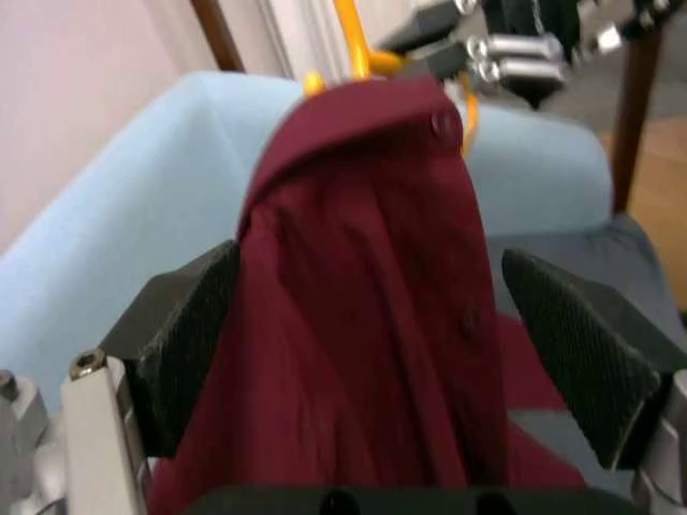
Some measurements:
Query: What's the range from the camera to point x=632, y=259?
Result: ~0.525 metres
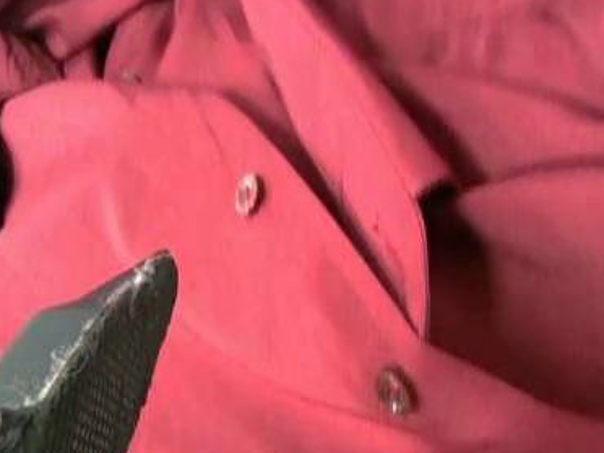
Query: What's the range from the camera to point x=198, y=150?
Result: ~0.219 metres
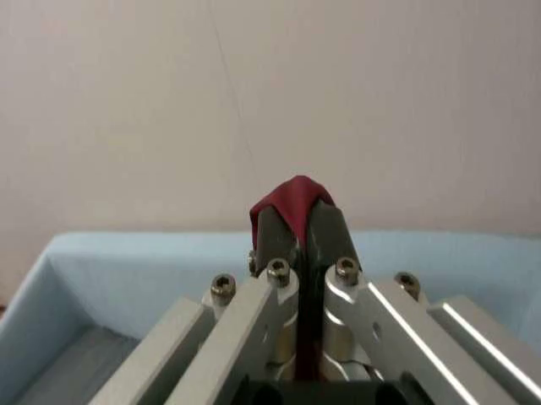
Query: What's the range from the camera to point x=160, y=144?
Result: ~0.884 metres
